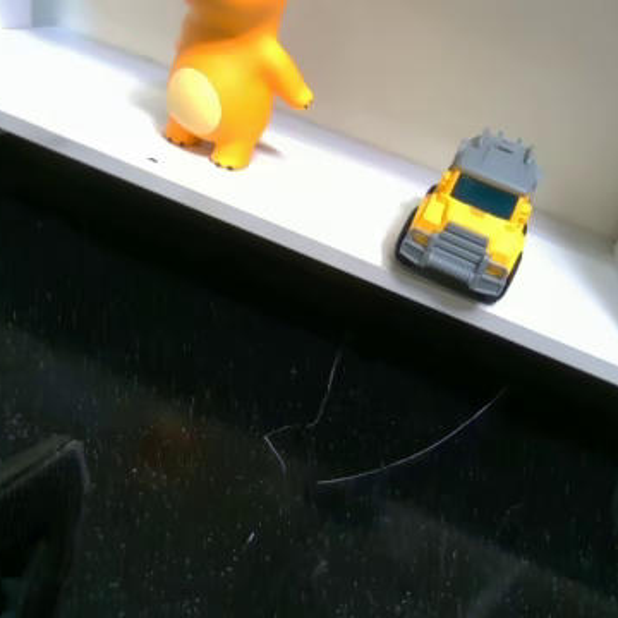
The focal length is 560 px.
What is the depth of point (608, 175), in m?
0.43
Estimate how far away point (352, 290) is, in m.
0.46
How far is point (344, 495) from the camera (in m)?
0.29
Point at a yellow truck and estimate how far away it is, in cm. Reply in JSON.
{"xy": [462, 237], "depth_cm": 27.6}
